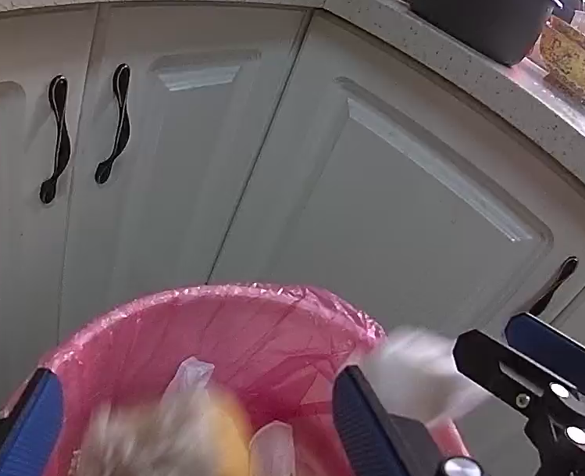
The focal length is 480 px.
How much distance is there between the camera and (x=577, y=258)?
1.544 ft

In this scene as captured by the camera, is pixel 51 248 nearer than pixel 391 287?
Yes

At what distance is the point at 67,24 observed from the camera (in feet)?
1.008

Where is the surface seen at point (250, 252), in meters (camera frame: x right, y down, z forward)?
(-0.067, 0.023, 0.763)

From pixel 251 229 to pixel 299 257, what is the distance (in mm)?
93

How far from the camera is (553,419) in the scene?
0.135m

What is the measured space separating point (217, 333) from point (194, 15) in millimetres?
301

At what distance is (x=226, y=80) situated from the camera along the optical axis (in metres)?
0.524

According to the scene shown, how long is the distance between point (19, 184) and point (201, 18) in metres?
0.230

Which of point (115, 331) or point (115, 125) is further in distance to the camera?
point (115, 125)

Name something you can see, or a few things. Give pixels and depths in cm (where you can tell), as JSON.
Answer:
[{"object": "pink-lined trash bin", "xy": [217, 301], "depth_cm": 26.3}, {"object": "yellow sponge", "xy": [170, 469]}]

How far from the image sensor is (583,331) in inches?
19.15

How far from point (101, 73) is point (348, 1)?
0.291 metres

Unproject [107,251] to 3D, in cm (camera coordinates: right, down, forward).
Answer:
(-22.0, 1.5, 54.7)

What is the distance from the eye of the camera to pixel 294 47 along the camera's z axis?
0.577 metres

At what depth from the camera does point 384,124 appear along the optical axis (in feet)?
1.843

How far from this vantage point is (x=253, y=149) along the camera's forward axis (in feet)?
2.190

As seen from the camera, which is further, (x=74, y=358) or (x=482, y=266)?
(x=482, y=266)
